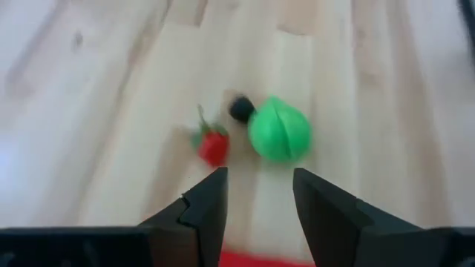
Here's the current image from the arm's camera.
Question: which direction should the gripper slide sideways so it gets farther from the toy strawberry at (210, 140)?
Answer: right

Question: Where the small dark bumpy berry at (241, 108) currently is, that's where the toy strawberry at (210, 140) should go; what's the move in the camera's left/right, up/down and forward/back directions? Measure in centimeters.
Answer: right 2.9 centimetres; up 3.2 centimetres; forward 2.6 centimetres

